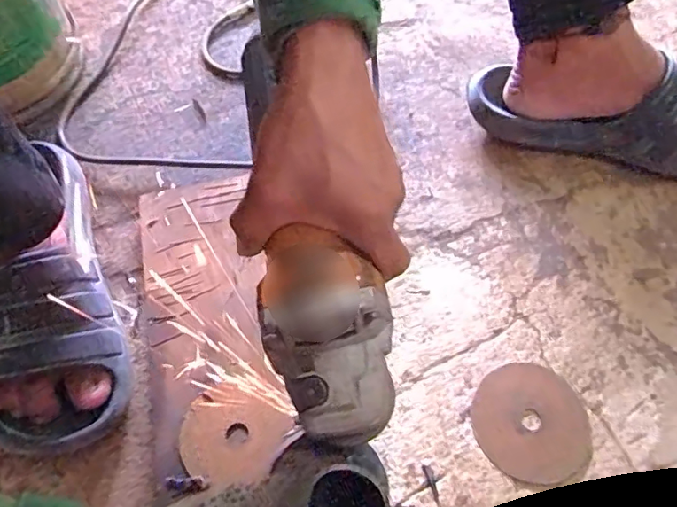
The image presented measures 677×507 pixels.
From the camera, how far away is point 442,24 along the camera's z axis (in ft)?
2.060

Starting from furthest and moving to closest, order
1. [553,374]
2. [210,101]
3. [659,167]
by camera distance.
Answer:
[210,101] → [659,167] → [553,374]

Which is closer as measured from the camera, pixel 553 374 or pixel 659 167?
pixel 553 374

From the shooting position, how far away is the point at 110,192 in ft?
1.660

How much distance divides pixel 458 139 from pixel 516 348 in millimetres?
219

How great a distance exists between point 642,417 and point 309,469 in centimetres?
27.3

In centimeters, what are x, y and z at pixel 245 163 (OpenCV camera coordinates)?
(-8.8, -8.6, 51.7)

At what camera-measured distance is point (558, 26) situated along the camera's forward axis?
0.450 metres

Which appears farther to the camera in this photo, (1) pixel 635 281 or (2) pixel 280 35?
(1) pixel 635 281

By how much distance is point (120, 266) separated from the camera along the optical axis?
0.467 m

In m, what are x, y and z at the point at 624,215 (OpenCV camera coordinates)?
(0.266, -0.035, 0.504)

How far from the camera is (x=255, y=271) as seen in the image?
0.449m

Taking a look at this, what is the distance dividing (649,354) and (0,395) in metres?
0.493

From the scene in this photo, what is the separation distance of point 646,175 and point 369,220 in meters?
0.362

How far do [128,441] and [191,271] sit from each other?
13.6 cm

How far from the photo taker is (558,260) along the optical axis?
0.479 metres

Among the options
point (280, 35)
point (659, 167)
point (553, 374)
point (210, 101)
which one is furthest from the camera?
point (210, 101)

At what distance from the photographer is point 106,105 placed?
559mm

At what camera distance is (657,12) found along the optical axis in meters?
0.631

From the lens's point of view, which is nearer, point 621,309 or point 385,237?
point 385,237

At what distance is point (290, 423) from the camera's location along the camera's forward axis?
380mm

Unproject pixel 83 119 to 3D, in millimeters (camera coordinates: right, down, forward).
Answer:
(-259, -137, 550)

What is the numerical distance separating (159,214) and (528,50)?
35.4 centimetres
